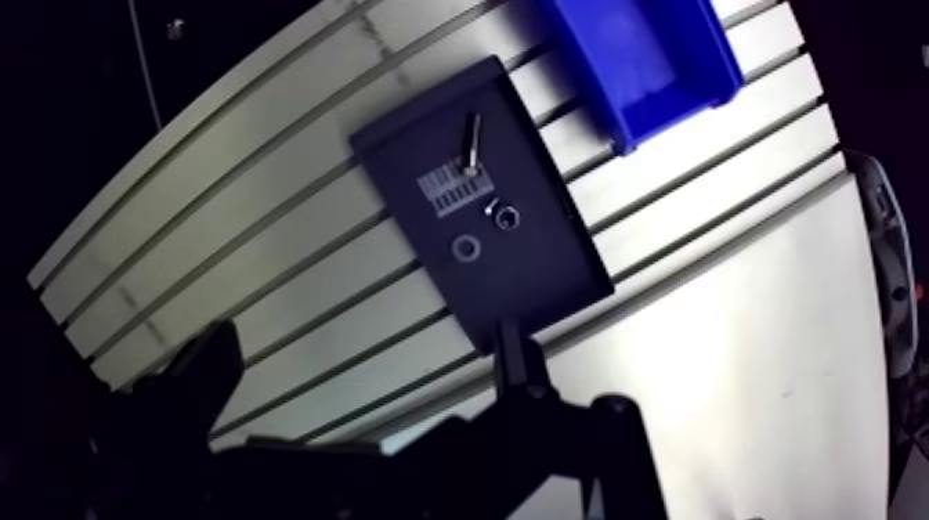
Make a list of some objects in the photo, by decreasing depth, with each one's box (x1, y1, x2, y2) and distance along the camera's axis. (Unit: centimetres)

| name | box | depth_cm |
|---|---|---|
| metal bolt | [166, 18, 185, 41] | 124.0 |
| metal bolt | [463, 113, 482, 178] | 39.2 |
| blue plastic bin | [541, 0, 744, 155] | 37.8 |

